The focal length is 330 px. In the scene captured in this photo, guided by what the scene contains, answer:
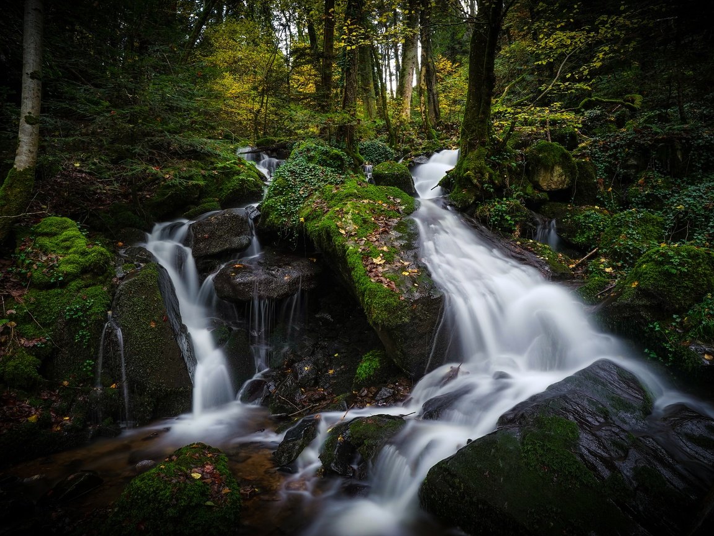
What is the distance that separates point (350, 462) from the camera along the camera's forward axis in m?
4.01

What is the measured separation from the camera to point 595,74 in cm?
1375

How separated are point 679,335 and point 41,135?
11.5 m

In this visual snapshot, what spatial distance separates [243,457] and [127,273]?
12.7 ft

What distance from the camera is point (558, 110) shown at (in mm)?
10657

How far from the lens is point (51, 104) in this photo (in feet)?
21.1

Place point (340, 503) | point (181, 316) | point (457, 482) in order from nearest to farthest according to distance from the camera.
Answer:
point (457, 482) < point (340, 503) < point (181, 316)

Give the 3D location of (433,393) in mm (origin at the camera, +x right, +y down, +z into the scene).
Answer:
(1129, 1848, 4929)

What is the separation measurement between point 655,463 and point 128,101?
372 inches

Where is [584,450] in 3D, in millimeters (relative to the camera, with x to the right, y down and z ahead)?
(2066, 1656, 3030)

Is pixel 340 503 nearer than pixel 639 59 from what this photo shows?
Yes

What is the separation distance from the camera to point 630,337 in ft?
15.9

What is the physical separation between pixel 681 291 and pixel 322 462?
540 cm

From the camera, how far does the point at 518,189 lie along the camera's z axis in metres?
8.32

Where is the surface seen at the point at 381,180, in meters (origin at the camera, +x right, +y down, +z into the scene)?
(0.71, -2.57, 9.75)

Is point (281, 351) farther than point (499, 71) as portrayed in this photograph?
No

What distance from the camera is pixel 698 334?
4.25 m

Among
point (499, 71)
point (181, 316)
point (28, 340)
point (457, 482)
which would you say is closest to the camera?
point (457, 482)

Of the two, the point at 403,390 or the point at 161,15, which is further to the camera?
the point at 161,15

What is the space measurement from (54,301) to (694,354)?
29.4ft

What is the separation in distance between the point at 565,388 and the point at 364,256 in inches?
133

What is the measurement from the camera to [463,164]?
8.66 meters

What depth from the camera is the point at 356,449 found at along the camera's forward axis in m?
4.05
